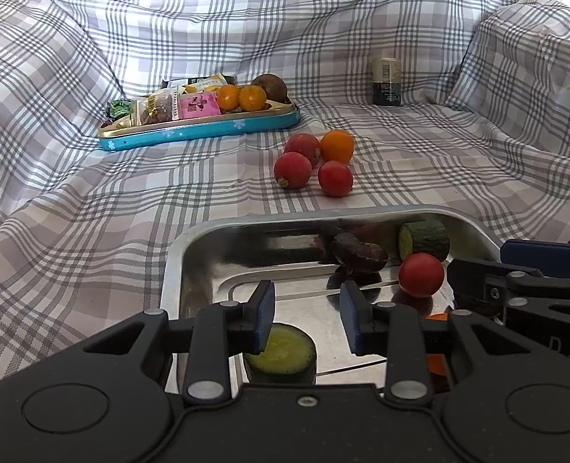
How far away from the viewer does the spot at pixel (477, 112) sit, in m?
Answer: 0.541m
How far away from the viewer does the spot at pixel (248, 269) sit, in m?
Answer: 0.257m
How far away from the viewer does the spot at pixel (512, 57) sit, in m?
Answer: 0.416m
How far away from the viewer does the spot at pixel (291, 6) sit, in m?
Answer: 0.522m
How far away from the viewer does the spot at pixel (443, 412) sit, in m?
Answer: 0.052m
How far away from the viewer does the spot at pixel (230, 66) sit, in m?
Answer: 0.593m
